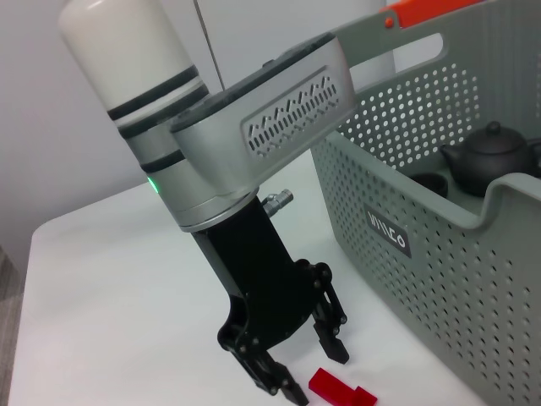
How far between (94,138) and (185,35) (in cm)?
19.6

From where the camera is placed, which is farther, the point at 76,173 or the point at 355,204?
the point at 76,173

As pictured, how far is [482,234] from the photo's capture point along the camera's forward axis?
25.0 cm

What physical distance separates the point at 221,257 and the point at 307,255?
0.235 metres

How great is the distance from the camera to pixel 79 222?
715mm

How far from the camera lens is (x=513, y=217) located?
22.2 cm

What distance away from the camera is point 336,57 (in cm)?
28.4

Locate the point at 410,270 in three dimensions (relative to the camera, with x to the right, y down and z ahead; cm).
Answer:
(9.0, 4.3, 34.5)

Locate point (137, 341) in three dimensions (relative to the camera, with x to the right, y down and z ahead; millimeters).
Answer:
(-129, 126, 482)

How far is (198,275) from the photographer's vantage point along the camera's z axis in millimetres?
541

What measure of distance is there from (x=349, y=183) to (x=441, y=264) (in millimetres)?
107

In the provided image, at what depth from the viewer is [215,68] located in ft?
2.460

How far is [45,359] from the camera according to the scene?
494mm

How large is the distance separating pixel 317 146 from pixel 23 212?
0.519 meters

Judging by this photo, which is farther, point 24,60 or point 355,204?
point 24,60

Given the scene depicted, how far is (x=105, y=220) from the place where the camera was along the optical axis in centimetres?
69.9

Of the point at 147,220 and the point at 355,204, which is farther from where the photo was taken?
the point at 147,220
